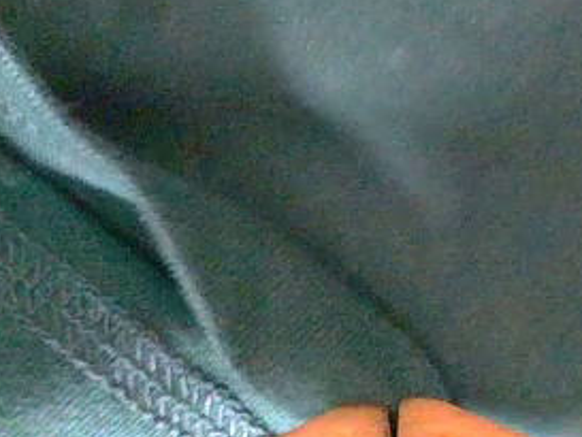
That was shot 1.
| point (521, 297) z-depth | 3.7 inches. |
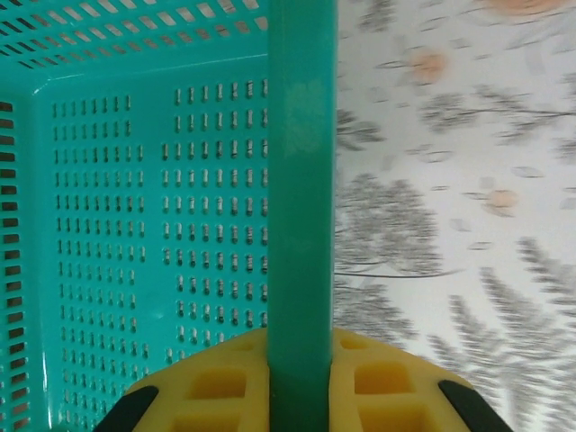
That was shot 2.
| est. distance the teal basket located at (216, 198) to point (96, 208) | 3.1 inches. |
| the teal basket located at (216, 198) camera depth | 6.5 inches. |
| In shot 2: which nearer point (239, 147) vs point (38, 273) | Point (239, 147). |
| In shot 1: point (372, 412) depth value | 3.5 inches. |
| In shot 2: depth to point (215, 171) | 6.5 inches. |
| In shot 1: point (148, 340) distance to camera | 4.1 inches. |
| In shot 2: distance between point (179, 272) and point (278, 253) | 5.0 inches. |
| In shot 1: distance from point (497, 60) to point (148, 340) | 2.1 inches. |
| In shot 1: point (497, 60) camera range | 3.2 inches. |
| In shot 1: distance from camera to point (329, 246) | 3.9 inches. |
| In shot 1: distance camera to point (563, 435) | 3.9 inches. |
